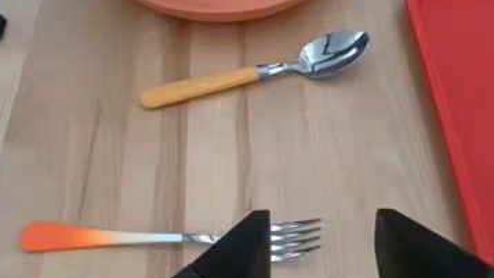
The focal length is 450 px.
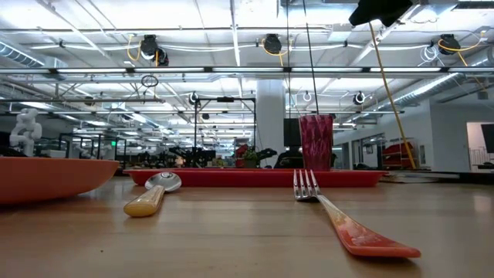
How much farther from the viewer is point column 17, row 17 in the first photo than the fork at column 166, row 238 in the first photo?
11.6cm
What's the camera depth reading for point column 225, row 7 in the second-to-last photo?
41.1cm
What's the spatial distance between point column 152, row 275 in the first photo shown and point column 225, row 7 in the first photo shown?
24.1cm
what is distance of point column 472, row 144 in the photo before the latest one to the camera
32.8cm
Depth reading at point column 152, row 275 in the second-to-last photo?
29.4cm
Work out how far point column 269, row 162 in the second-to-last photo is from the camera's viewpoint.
33.1cm
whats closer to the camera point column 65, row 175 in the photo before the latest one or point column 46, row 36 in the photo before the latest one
point column 65, row 175 in the photo before the latest one
